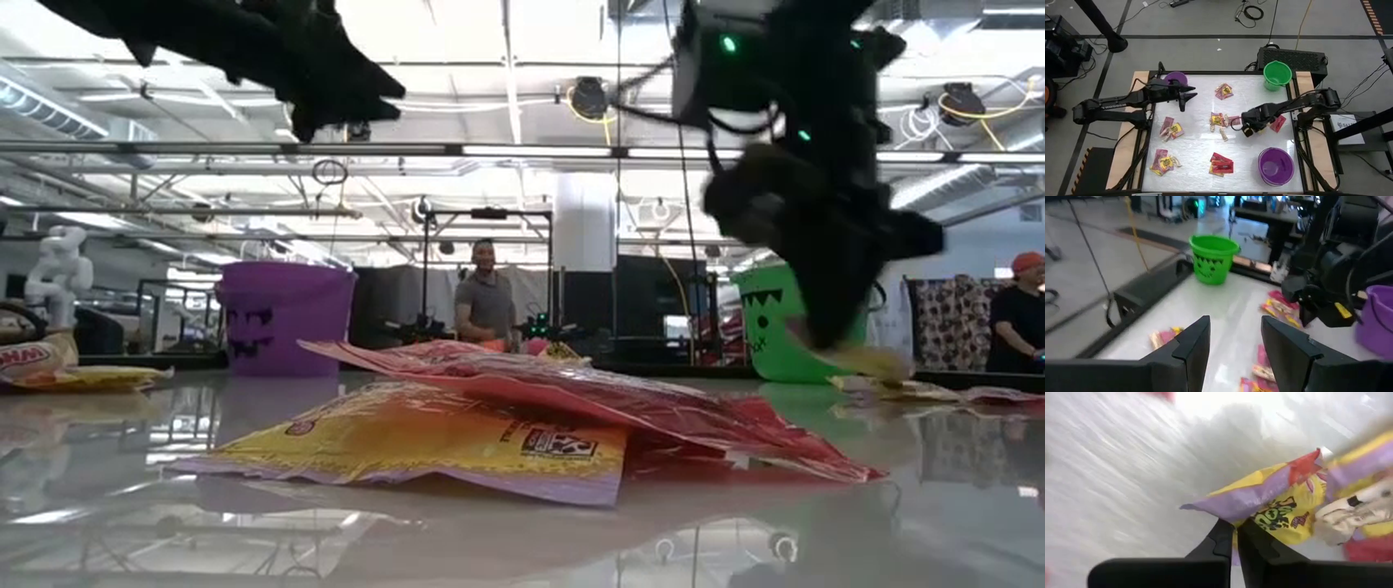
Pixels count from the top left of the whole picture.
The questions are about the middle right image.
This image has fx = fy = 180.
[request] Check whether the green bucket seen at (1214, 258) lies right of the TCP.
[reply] no
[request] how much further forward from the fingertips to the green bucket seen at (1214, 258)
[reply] 0.448m
